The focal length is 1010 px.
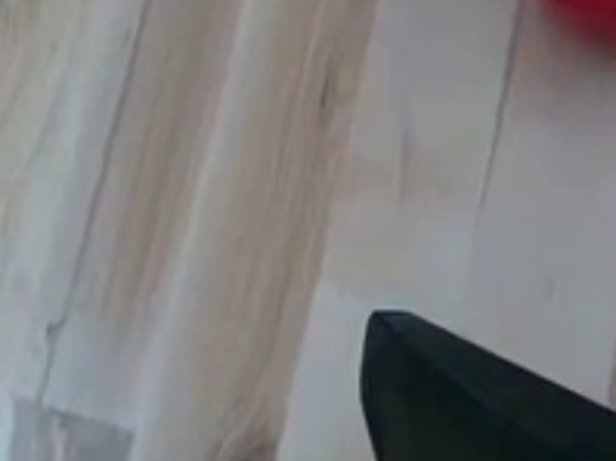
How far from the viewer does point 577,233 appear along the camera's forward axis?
33.2 centimetres

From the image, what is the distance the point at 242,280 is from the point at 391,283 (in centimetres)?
4.6

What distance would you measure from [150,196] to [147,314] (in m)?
0.04

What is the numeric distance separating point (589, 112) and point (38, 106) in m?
0.18

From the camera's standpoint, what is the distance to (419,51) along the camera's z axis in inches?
13.61

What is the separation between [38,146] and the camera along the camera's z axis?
0.34m

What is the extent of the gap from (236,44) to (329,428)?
13.0cm

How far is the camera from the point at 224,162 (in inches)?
13.24

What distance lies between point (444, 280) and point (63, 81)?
0.466ft

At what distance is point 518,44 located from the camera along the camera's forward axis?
0.35 meters

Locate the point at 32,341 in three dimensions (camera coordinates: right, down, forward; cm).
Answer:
(-9.0, 3.7, 32.2)

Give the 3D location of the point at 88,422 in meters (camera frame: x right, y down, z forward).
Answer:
(-0.070, 0.061, 0.316)

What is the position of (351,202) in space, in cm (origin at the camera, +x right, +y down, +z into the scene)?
(1.2, -0.9, 33.4)

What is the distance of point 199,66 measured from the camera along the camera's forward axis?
344mm

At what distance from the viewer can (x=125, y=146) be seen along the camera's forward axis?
1.107ft

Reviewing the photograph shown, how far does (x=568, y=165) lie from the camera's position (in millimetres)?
337

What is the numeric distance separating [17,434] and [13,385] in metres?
0.02

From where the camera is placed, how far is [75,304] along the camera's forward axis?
32.5 cm
